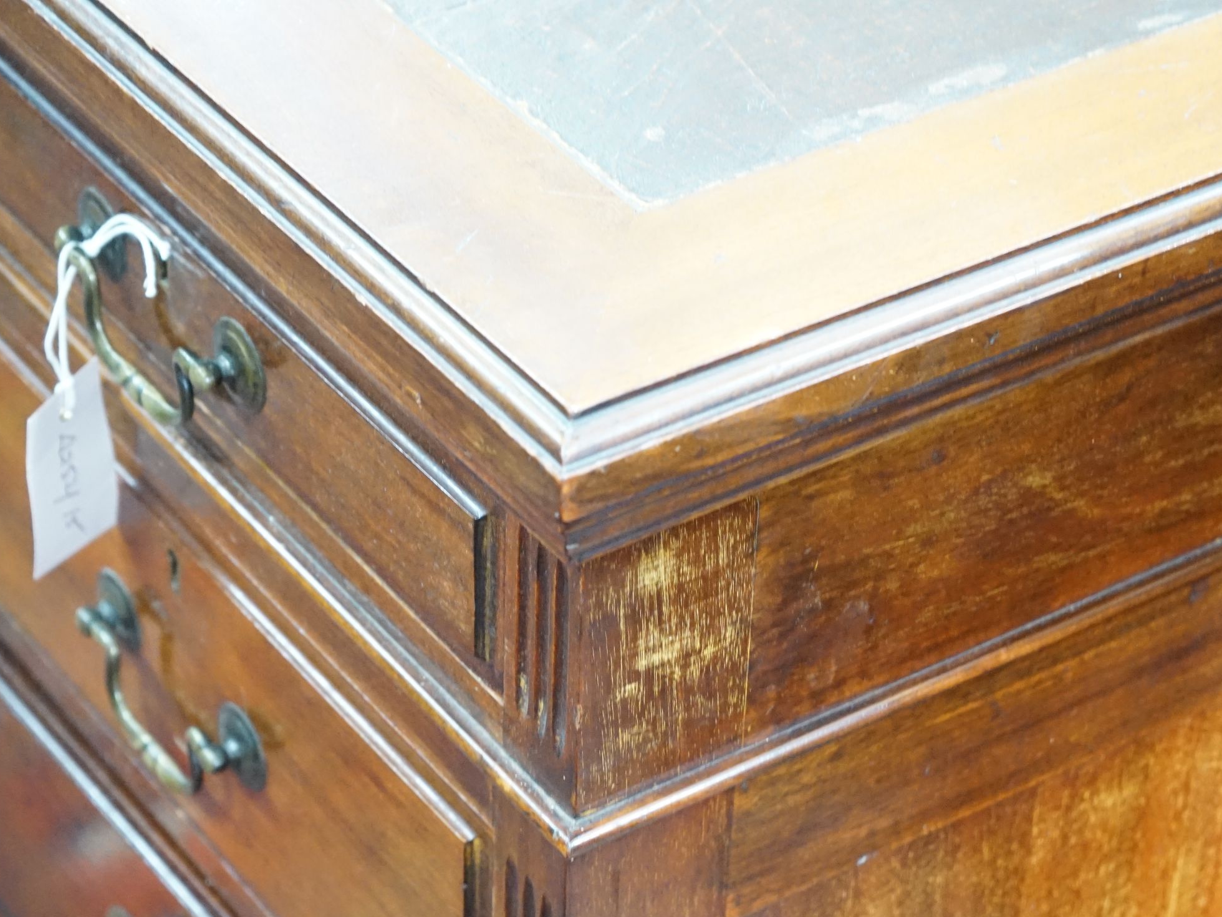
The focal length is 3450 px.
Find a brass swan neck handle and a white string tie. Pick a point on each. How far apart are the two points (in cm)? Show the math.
Brass swan neck handle: at (137, 735), depth ≈ 113.0 cm
White string tie: at (68, 283), depth ≈ 104.5 cm
Gap across the image ≈ 14.0 cm
Depth gap = 113.0 - 104.5 = 8.5 cm
Straight-line distance = sqrt(gap across the image^2 + depth gap^2) = sqrt(14.0^2 + 8.5^2) = 16.4 cm
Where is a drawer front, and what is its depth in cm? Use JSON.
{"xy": [186, 672], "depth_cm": 111.3}
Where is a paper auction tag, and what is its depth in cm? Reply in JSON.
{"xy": [70, 470], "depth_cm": 109.3}
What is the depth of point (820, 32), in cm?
101.3
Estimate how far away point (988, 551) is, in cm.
98.1
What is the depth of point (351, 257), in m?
0.910
